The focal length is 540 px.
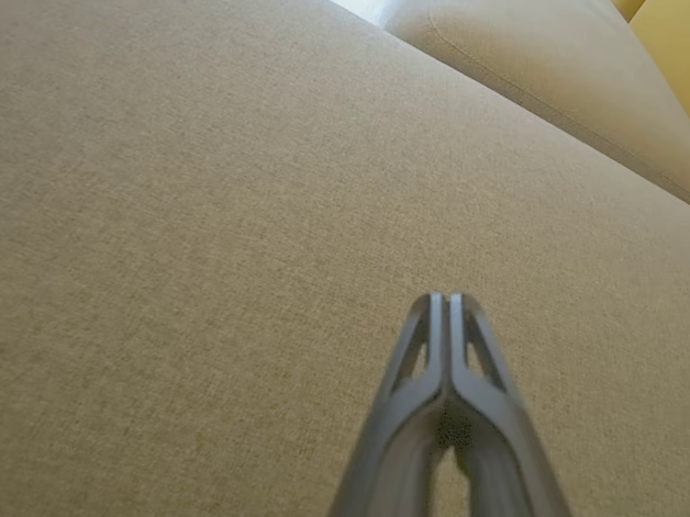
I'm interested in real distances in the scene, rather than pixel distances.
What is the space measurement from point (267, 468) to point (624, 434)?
16.8 cm

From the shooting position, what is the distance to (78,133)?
0.241 meters

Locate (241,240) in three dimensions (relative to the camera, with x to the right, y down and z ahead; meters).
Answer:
(-0.041, -0.007, 0.231)

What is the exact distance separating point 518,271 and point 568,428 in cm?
8.9

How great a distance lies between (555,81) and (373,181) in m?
0.490

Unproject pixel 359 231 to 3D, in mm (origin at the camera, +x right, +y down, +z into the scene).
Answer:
(8, -13, 259)

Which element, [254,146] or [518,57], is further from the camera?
[518,57]

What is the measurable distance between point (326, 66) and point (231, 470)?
0.264 m

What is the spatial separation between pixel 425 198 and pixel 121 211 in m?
0.149

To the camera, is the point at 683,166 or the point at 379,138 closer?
the point at 379,138

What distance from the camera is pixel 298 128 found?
0.295 metres

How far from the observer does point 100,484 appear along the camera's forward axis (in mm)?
166

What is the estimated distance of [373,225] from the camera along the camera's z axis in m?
0.265

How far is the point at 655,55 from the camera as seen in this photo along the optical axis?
1.230 meters

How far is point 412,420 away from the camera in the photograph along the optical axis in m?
0.072

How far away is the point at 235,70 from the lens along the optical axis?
0.314 metres

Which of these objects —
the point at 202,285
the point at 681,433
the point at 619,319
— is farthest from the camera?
the point at 619,319

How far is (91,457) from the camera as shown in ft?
0.553

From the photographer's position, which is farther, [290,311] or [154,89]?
[154,89]

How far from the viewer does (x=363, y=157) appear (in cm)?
29.8

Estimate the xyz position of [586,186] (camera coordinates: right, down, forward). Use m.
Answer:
(0.188, -0.058, 0.395)

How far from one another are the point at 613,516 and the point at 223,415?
16.5 cm

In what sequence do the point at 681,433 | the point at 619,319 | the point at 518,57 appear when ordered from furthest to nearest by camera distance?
the point at 518,57 > the point at 619,319 > the point at 681,433
